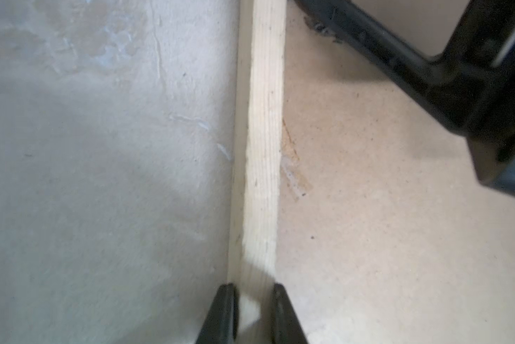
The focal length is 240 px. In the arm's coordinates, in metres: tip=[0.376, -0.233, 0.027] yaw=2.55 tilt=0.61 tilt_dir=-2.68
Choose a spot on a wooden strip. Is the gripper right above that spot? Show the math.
Wooden strip: pixel (251, 273)
Spot straight below the gripper: (250, 299)
Offset right in the image ≈ -0.001 m
Offset up in the image ≈ 0.012 m
Image right, in the arm's axes = (cos(yaw), sin(yaw)) = (cos(2.55), sin(2.55)) = (-0.830, 0.558)
Image up, in the arm's axes = (-sin(yaw), cos(yaw)) = (-0.558, -0.830)
Move = offset right × image right + offset up × image up = -0.001 × (-0.830, 0.558) + 0.012 × (-0.558, -0.830) = (-0.006, -0.011) m
New position = tip + move = (0.376, -0.233) + (-0.006, -0.011) = (0.370, -0.244) m
Distance to move = √((-0.006)² + (-0.011)²) = 0.013 m
Lined up (within 0.02 m)? 0.013 < 0.02, so yes
